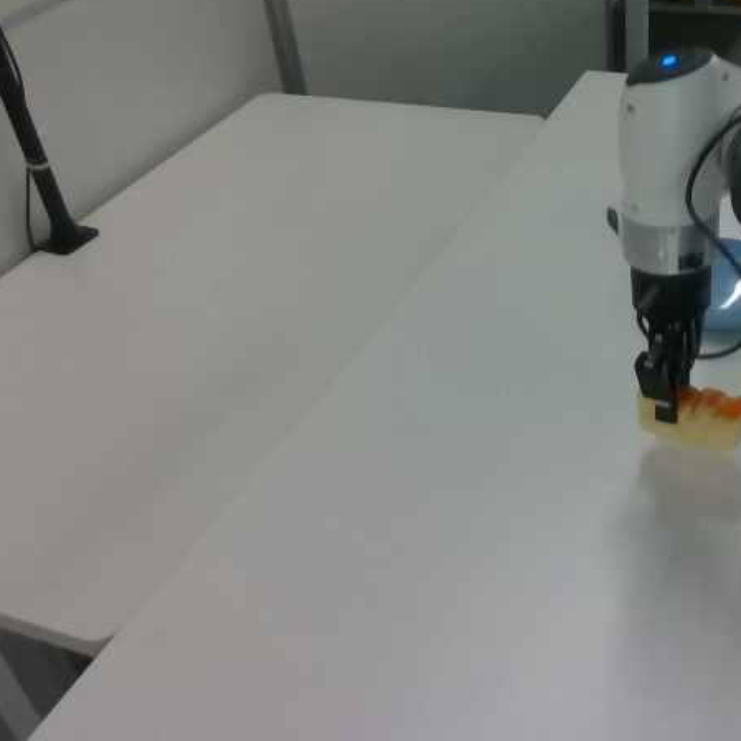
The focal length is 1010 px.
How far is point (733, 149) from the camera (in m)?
0.802
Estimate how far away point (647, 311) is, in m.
0.921
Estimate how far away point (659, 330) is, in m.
0.926
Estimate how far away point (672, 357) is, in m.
0.951
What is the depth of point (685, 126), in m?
0.807
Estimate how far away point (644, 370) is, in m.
0.924
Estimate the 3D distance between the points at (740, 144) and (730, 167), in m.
0.021
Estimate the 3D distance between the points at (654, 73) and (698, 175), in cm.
9.2
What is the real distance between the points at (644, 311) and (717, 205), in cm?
11.7
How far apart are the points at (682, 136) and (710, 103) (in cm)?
3.5
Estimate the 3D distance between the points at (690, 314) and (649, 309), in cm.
3.7
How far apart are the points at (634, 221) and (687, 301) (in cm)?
9.2
